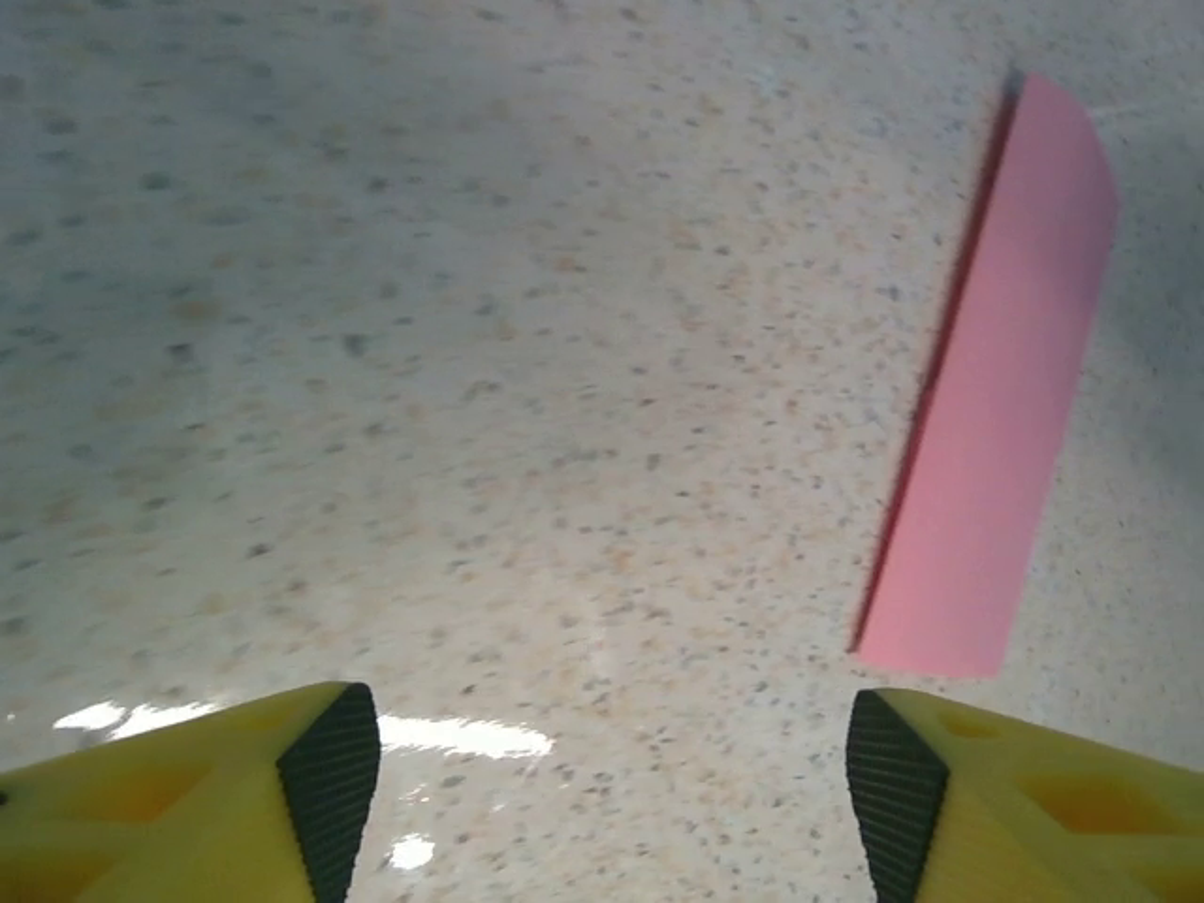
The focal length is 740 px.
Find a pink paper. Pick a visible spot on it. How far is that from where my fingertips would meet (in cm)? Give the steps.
Where the fingertips would meet: pixel (611, 719), depth ~ 9.3 cm
Pink paper: pixel (992, 427), depth ~ 25.2 cm
Forward = object depth - fingertip depth = 25.2 - 9.3 = 15.9 cm
Right of the fingertips ~ 13.4 cm
Down from the fingertips ~ -4.2 cm
Straight-line distance = sqrt(forward**2 + right**2 + down**2) = sqrt(15.9**2 + 13.4**2 + (-4.2)**2) = 21.2 cm
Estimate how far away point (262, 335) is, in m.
0.12
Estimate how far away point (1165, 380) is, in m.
0.33
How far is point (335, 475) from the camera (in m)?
0.13
